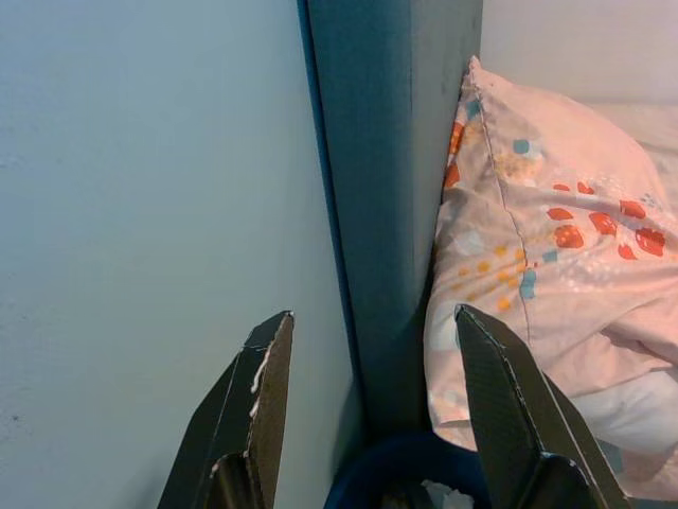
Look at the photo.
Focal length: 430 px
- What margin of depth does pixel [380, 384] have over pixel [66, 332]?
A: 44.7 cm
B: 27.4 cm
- A
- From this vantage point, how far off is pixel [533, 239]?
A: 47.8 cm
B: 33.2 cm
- A
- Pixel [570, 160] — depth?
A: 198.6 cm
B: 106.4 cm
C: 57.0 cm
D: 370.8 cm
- C
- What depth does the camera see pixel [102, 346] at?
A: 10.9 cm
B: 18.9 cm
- B
